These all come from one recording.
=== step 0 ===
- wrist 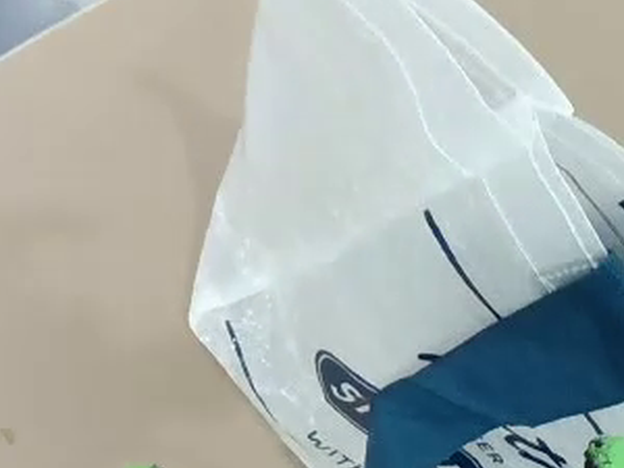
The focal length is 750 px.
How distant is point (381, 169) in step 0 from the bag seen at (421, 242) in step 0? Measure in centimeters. 2.5 cm.
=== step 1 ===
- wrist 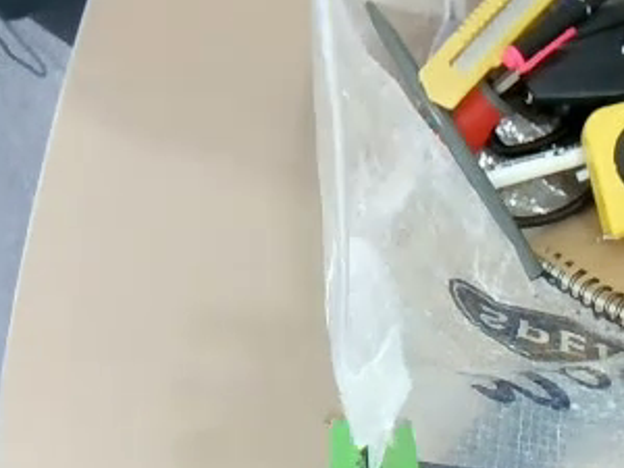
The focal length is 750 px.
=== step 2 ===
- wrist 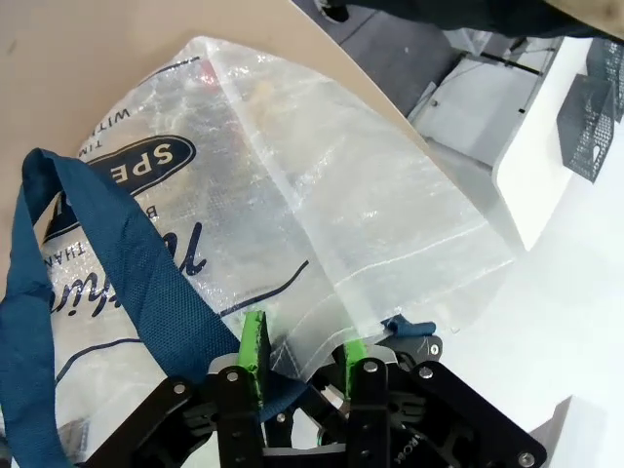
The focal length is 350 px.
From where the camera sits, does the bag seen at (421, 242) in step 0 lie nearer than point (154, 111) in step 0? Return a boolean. True
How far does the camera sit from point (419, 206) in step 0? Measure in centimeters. 21.6 cm.
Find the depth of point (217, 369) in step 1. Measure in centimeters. 39.4 cm.
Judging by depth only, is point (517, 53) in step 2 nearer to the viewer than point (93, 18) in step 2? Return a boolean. False
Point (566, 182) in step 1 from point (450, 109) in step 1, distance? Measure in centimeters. 6.6 cm.
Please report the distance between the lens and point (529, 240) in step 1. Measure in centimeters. 34.5 cm.
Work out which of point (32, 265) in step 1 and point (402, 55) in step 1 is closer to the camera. Point (402, 55) in step 1.
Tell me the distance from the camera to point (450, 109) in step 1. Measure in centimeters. 32.7 cm.
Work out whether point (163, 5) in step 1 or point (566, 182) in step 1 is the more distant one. Point (163, 5) in step 1.
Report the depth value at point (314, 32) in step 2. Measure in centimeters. 35.0 cm.
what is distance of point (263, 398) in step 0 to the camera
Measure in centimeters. 41.3 cm.
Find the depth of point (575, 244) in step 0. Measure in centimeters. 17.5 cm.
